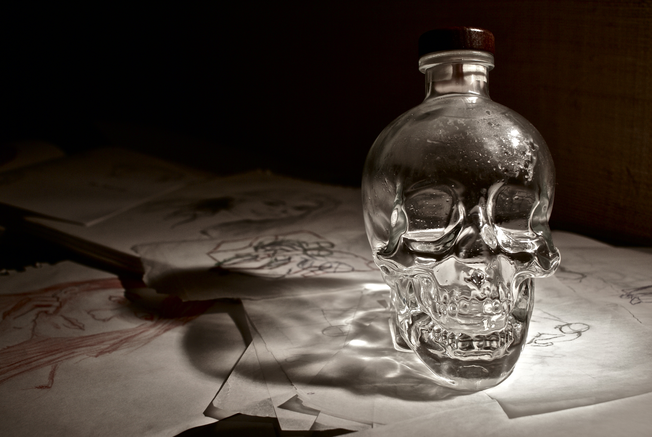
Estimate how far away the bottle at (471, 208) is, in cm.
45.5
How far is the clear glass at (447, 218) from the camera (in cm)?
45.5
